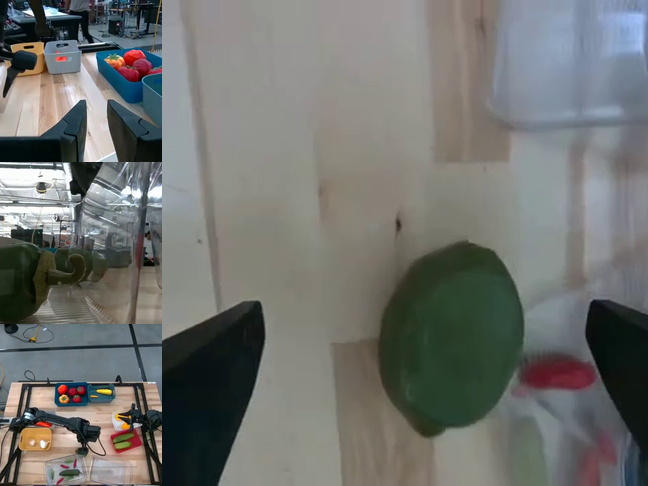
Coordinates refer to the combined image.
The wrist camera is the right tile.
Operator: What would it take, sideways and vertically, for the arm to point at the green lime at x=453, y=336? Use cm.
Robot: Right: 1.4 cm and down: 3.0 cm
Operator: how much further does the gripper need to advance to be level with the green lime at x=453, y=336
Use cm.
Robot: Approx. 4.3 cm
